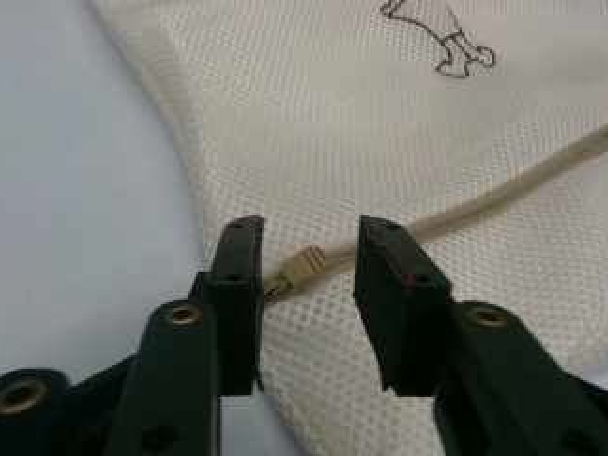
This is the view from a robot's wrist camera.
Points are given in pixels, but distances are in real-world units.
**Question:** Next, the distance between the point at (422, 373) and the point at (456, 179).
**Answer:** The distance of the point at (422, 373) from the point at (456, 179) is about 14.2 cm.

**Question:** Next, the distance between the point at (232, 33) and the point at (234, 316).
**Answer:** The distance of the point at (232, 33) from the point at (234, 316) is about 19.7 cm.

**Question:** Next, the distance between the point at (152, 228) and the point at (519, 394).
**Answer:** The distance of the point at (152, 228) from the point at (519, 394) is about 15.3 cm.

**Question:** How much farther away does the point at (234, 316) sit than the point at (519, 394)?
**Answer:** The extra depth of the point at (234, 316) over the point at (519, 394) is 2.0 cm.

**Question:** Guess how far the point at (152, 228) is from the lens.
**Answer:** The distance from the camera to the point at (152, 228) is 17.5 cm.

**Question:** Distance from camera to the point at (232, 33): does it exceed 11 cm?
**Answer:** yes

